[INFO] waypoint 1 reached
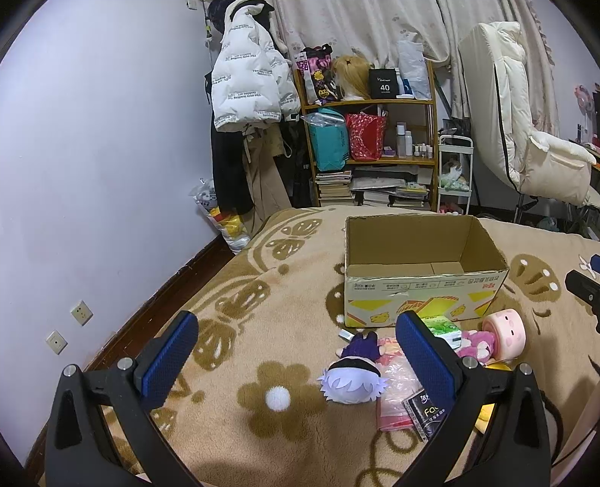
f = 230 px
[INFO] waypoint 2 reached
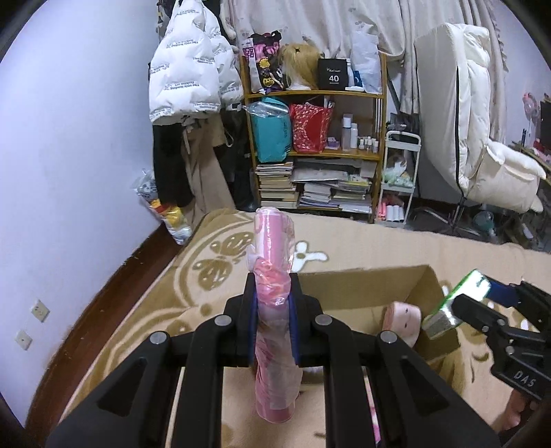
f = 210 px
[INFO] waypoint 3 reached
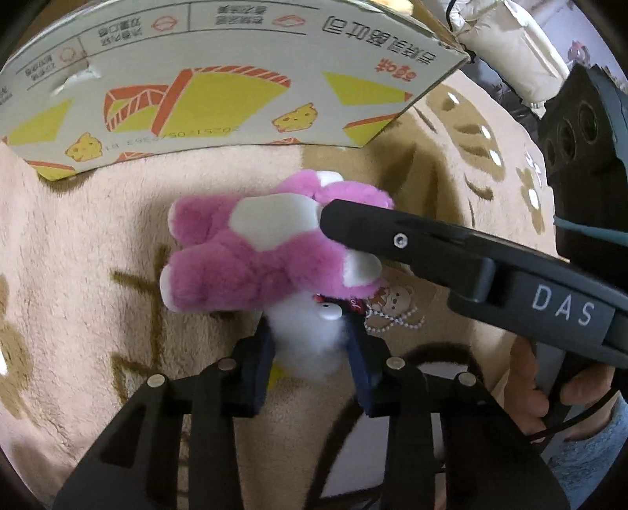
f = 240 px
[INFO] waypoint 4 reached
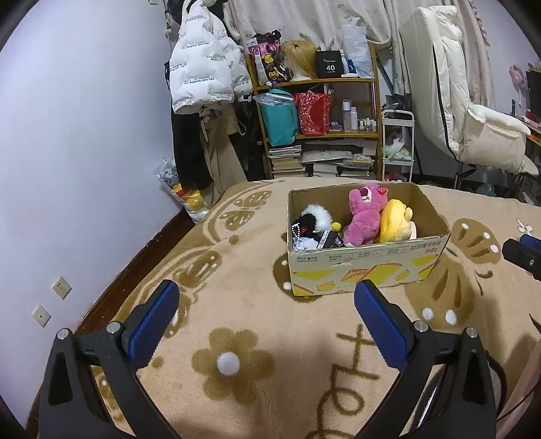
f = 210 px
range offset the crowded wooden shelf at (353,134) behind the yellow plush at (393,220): 0.795 m.
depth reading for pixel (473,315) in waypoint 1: 0.289 m.
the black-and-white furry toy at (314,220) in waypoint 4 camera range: 0.330 m.
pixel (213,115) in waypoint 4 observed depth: 1.034 m.
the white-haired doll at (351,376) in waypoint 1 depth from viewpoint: 0.230 m.
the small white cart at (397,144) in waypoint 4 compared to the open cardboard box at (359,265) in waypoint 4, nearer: The open cardboard box.
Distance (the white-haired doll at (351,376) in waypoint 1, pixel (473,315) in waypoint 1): 0.234 m.
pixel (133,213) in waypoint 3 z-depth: 0.111 m.
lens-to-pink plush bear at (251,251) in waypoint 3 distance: 0.094 m.
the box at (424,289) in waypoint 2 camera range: 0.260 m.
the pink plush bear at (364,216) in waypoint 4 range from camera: 0.299 m.
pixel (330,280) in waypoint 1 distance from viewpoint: 0.426 m.
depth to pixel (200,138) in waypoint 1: 1.178 m.
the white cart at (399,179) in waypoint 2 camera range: 0.948 m.
